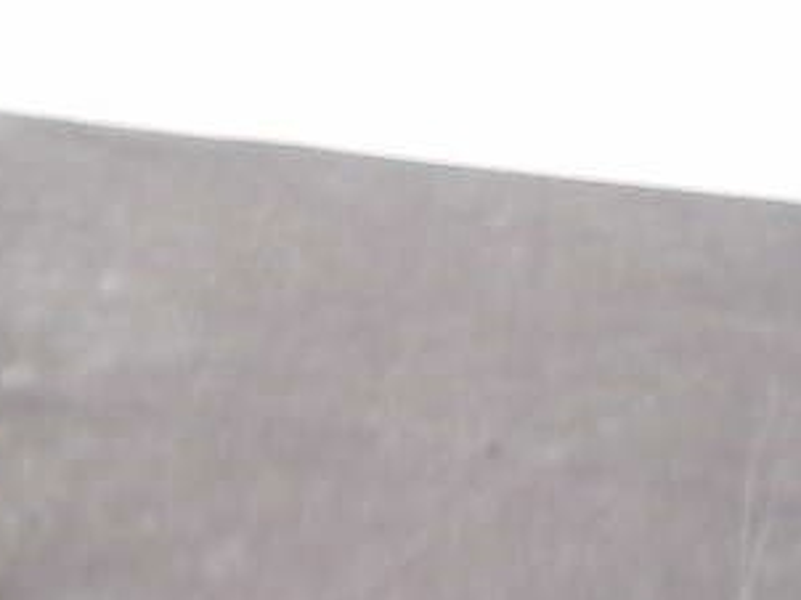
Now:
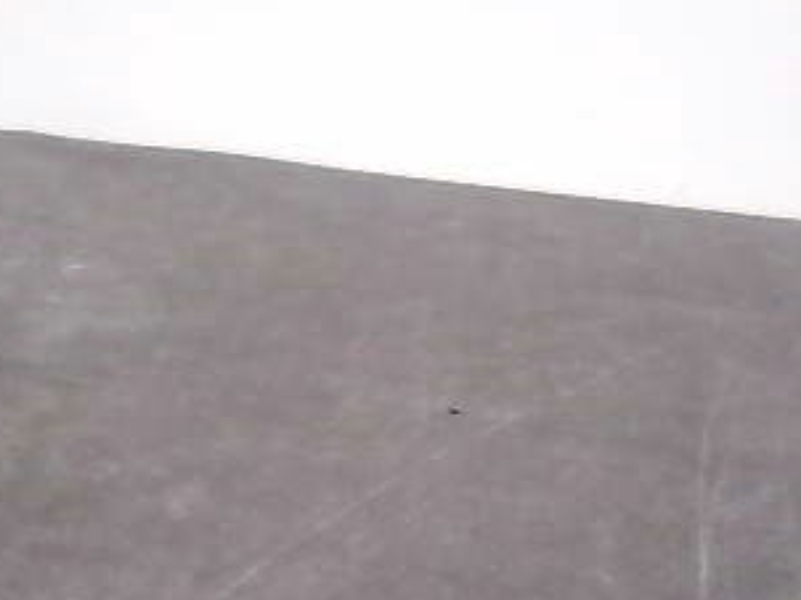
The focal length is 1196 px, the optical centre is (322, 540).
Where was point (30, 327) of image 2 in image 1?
[70, 357]
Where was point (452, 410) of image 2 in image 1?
[492, 448]
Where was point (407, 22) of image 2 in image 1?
[453, 10]
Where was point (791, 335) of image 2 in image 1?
out of view
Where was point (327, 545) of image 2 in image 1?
out of view
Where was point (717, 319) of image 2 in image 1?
[767, 334]
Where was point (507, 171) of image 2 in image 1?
[555, 160]
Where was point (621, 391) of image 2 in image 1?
[666, 422]
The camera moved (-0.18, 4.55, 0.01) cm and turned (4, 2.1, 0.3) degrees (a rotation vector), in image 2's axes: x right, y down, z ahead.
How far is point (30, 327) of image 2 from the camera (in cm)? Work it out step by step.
In image 1: (70, 357)
Lens distortion: small
Corrected for the turn = (70, 357) rotated by (-4, -2.1, -0.3) degrees = (25, 442)
Shift in y = 442 − 327 = 115 px
Pixels from centre = 442 − 540 = -98 px
Depth = (focal length × move down − pixels from centre × move ahead) ÷ shift = (1196 × 4.55 − (-98) × 0.01) ÷ 115 = (5441.8 − (-0.98)) ÷ 115 = 5442.78 ÷ 115 = 47.3 cm
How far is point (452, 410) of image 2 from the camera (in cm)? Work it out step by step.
In image 1: (492, 448)
Lens distortion: small
Corrected for the turn = (492, 448) rotated by (-4, -2.1, -0.3) degrees = (447, 531)
Shift in y = 531 − 410 = 121 px
Pixels from centre = 531 − 540 = -9 px
Depth = (focal length × move down − pixels from centre × move ahead) ÷ shift = (1196 × 4.55 − (-9) × 0.01) ÷ 121 = (5441.8 − (-0.09)) ÷ 121 = 5441.89 ÷ 121 = 45.0 cm
